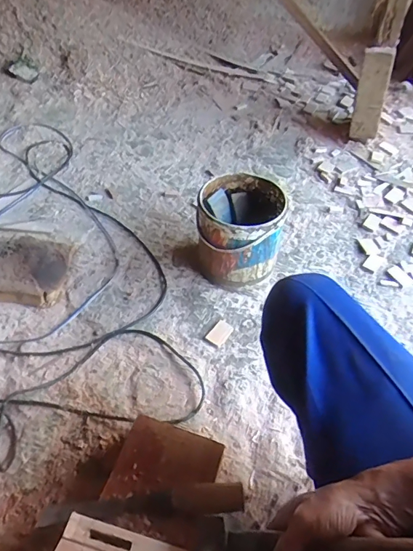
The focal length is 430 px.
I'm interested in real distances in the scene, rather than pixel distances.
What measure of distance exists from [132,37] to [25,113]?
1.487 ft

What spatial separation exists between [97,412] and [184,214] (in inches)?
21.49

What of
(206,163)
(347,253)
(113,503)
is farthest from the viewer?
(206,163)

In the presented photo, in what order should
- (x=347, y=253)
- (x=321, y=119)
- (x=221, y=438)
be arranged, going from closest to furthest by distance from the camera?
(x=221, y=438), (x=347, y=253), (x=321, y=119)

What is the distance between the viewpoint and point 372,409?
0.472m

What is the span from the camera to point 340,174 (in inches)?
48.38

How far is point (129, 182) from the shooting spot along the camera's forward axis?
1.175 meters

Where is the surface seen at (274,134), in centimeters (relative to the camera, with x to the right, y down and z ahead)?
(21.3, -44.0, 133.6)

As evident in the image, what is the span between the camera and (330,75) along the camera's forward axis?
1.641 metres

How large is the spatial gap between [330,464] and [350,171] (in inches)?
38.06

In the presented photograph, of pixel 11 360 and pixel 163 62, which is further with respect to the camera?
pixel 163 62

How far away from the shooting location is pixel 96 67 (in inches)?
56.85

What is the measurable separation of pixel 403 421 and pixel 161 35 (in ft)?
4.880

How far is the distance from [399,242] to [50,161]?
96.6cm

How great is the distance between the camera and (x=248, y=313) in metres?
0.906

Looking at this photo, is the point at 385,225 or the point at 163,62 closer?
the point at 385,225

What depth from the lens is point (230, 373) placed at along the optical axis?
0.815m

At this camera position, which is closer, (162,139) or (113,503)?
(113,503)

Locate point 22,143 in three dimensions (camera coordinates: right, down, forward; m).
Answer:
(-0.534, -0.384, 1.244)

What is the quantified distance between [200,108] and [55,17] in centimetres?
58.3

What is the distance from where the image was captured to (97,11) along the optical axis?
4.713 ft

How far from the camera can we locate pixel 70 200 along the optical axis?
3.645 feet

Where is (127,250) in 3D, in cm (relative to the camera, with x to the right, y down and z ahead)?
(-18.7, -5.9, 101.2)
